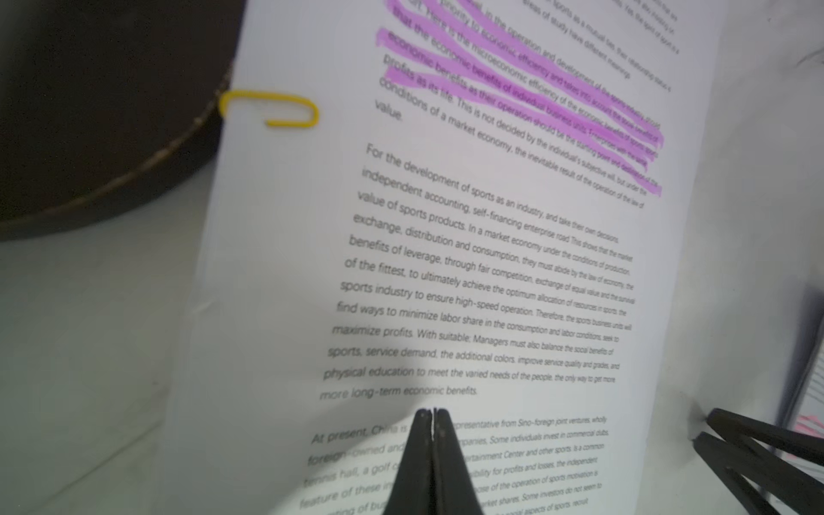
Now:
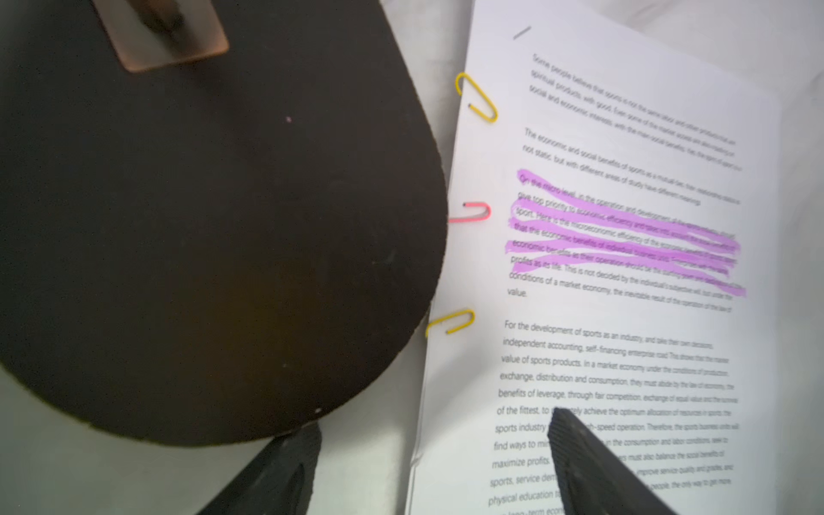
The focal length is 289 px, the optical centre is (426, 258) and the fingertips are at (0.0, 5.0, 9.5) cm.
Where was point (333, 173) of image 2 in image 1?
out of view
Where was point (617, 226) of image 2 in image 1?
[529, 70]
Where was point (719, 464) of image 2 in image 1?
[607, 362]
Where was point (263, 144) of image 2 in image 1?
out of view
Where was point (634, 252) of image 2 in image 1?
[546, 109]
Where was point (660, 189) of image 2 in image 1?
[587, 43]
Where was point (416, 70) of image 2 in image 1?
out of view
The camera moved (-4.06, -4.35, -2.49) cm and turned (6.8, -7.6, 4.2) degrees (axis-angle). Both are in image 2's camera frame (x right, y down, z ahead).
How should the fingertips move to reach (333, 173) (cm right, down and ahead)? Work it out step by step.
Same point in image 1: out of view, so can't triangulate
Estimated depth ≈ 8.6 cm
Right of the camera = (x − centre x) × depth / focal length = (333 − 426) × 8.6 / 289 = -2.8 cm
Down from the camera = (y − centre y) × depth / focal length = (173 − 258) × 8.6 / 289 = -2.5 cm
From the fingertips = (right, down, depth) − fingertips = (-2.8, -2.5, 8.6) − (0.0, 5.0, 9.5) = (-2.8, -7.5, -0.9) cm
Between the fingers? no
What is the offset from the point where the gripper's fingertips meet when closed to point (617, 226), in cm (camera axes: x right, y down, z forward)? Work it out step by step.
Same point in image 1: (529, 70)
Lens distortion: small
With the camera's turn undone = (529, 70) rotated by (-6.8, 7.6, -4.2) degrees = (553, 99)
Disparity in y = 99 − 226 = -127 px
Pixels from centre = 99 − 258 = -159 px
Depth = (focal length × move down − pixels from centre × move ahead) / disparity = (289 × (-4.35) − (-159) × (-2.49)) / (-127) = (-1257.15 − 395.91) / (-127) = -1653.06 / (-127) = 13.0 cm
Right of the camera = (x − centre x) × depth / focal length = (617 − 426) × 13.0 / 289 = 8.6 cm
Down from the camera = (y − centre y) × depth / focal length = (226 − 258) × 13.0 / 289 = -1.4 cm
From the fingertips = (right, down, depth) − fingertips = (8.6, -1.4, 13.0) − (0.0, 5.0, 9.5) = (8.6, -6.4, 3.5) cm
Between the fingers? no
